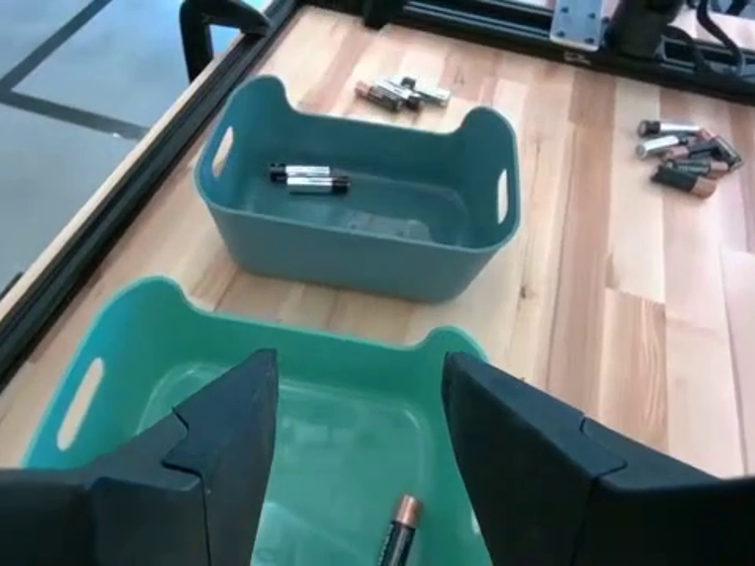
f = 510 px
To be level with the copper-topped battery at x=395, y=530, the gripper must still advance 11.7 cm.
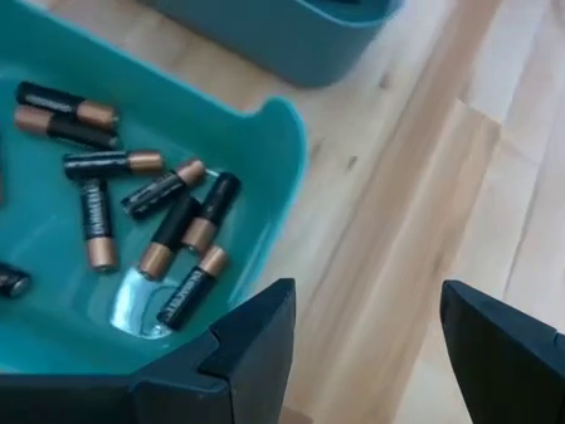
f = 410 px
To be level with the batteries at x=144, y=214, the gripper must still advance 11.5 cm.
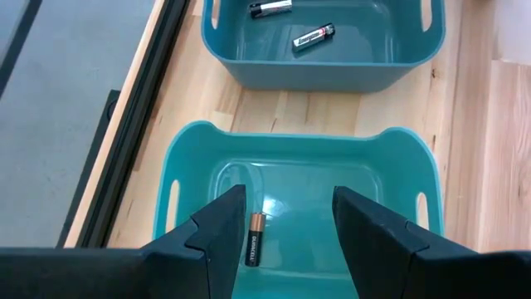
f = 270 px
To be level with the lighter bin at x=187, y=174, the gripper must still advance 12.1 cm.
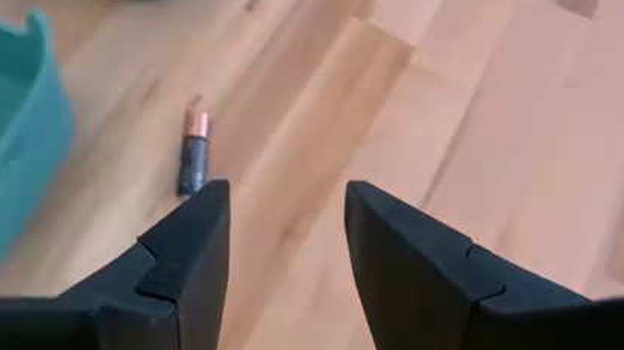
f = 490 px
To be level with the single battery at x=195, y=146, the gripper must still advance 15.1 cm.
